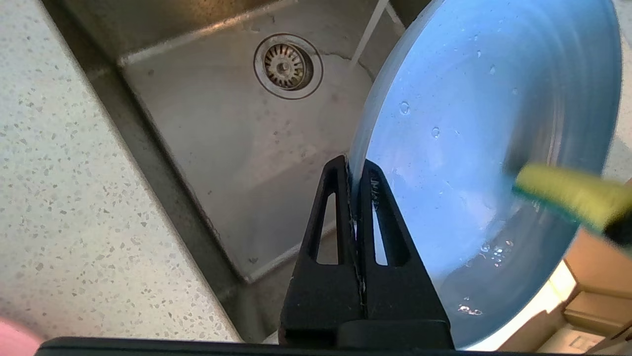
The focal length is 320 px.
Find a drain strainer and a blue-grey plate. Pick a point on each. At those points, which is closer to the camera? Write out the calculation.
Drain strainer: at (288, 63), depth ≈ 54.0 cm
Blue-grey plate: at (496, 89), depth ≈ 18.5 cm
Compare the depths: 18.5 < 54.0
Closer: blue-grey plate
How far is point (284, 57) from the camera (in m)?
0.540
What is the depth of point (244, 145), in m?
0.490
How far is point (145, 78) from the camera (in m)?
0.455
